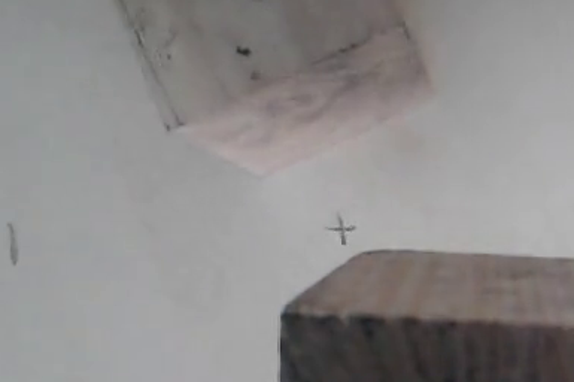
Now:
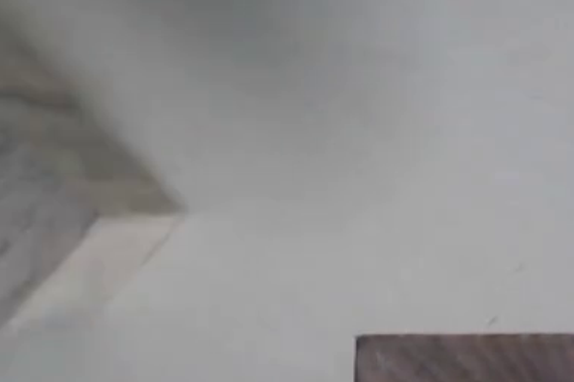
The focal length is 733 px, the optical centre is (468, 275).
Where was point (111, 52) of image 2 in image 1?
[468, 55]
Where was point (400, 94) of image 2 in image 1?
out of view
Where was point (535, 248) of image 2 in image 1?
out of view
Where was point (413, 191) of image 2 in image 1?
out of view
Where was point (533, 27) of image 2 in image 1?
out of view
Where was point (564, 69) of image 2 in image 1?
out of view
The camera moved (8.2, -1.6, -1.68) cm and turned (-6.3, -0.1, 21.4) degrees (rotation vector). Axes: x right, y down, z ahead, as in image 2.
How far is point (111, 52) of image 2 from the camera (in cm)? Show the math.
Same point in image 1: (468, 55)
Lens distortion: small
With the camera's turn undone = (468, 55) rotated by (6.3, 0.1, -21.4) degrees = (371, -19)
Parallax in x = 371 - 111 = 260 px
Pixels from centre = 371 - 468 = -97 px
Depth = (focal length · move right - pixels from centre · move ahead) / parallax = (733 · 8.2 - (-97) · (-1.68)) / 260 = (6010.6 - 162.96) / 260 = 5847.64 / 260 = 22.5 cm
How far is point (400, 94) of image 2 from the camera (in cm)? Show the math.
Same point in image 1: out of view, so can't triangulate
Depth ≈ 22.6 cm
